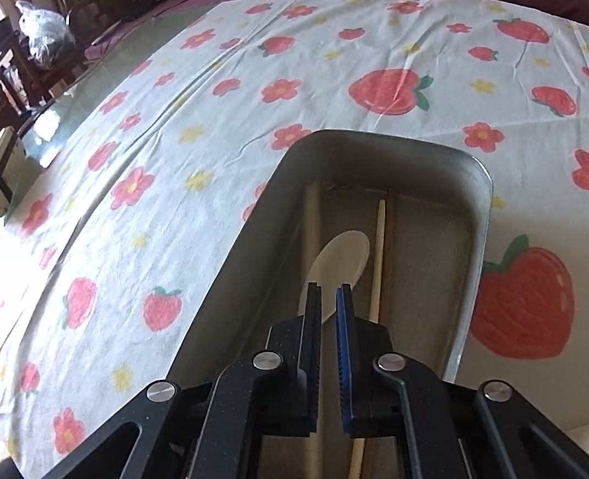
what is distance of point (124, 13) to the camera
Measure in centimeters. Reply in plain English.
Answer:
125.0 cm or so.
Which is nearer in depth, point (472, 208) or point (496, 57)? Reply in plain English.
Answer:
Going with point (472, 208).
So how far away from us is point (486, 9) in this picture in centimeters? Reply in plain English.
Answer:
The camera is 35.6 cm from point (486, 9).
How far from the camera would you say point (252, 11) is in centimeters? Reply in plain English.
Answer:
Roughly 51.4 cm from the viewpoint.
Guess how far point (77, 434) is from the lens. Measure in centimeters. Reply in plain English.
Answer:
It's about 19.3 cm away.
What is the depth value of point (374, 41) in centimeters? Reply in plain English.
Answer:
35.3 cm, roughly.
